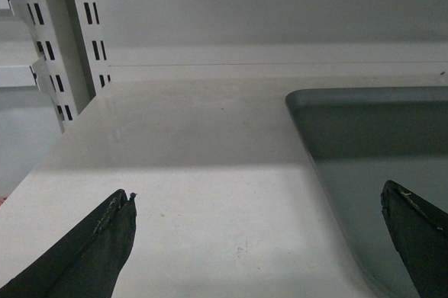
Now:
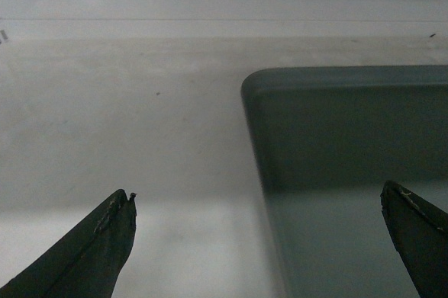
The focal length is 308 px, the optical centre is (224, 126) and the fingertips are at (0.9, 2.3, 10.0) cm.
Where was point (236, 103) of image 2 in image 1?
[281, 113]
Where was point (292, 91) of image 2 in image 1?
[324, 105]
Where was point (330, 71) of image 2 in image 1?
[352, 90]
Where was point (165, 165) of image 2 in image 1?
[233, 146]
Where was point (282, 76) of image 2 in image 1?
[316, 94]
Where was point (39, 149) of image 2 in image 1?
[143, 137]
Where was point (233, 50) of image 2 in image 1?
[276, 84]
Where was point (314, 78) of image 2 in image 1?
[340, 95]
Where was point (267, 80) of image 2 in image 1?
[304, 97]
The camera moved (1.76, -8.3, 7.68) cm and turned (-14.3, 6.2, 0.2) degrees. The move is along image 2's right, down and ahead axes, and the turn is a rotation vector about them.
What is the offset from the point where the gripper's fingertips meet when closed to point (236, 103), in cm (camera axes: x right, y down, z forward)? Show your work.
Same point in image 1: (281, 113)
Lens distortion: small
With the camera's turn undone = (281, 113) rotated by (14.3, -6.2, -0.2) degrees = (248, 34)
Disparity in y = 34 - 103 = -69 px
Pixels from centre = 34 - 126 = -92 px
Depth = (focal length * move down - pixels from centre * move ahead) / disparity = (308 * (-8.3) - (-92) * 7.68) / (-69) = (-2556.4 - (-706.56)) / (-69) = -1849.84 / (-69) = 26.8 cm
Right of the camera = (x - centre x) * depth / focal length = (236 - 224) * 26.8 / 308 = 1.0 cm
Down from the camera = (y - centre y) * depth / focal length = (103 - 126) * 26.8 / 308 = -2.0 cm
From the fingertips = (right, down, depth) - fingertips = (1.0, -2.0, 26.8) - (0.9, 2.3, 10.0) = (0.1, -4.3, 16.8) cm
If I closed now, would that point be between the fingertips? no
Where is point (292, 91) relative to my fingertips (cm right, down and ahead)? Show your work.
Same point in image 1: (324, 105)
Lens distortion: small
With the camera's turn undone = (324, 105) rotated by (14.3, -6.2, -0.2) degrees = (292, 26)
Disparity in y = 26 - 91 = -65 px
Pixels from centre = 26 - 126 = -100 px
Depth = (focal length * move down - pixels from centre * move ahead) / disparity = (308 * (-8.3) - (-100) * 7.68) / (-65) = (-2556.4 - (-768)) / (-65) = -1788.4 / (-65) = 27.5 cm
Right of the camera = (x - centre x) * depth / focal length = (292 - 224) * 27.5 / 308 = 6.1 cm
Down from the camera = (y - centre y) * depth / focal length = (91 - 126) * 27.5 / 308 = -3.1 cm
From the fingertips = (right, down, depth) - fingertips = (6.1, -3.1, 27.5) - (0.9, 2.3, 10.0) = (5.2, -5.4, 17.5) cm
If I closed now, would that point be between the fingertips? no
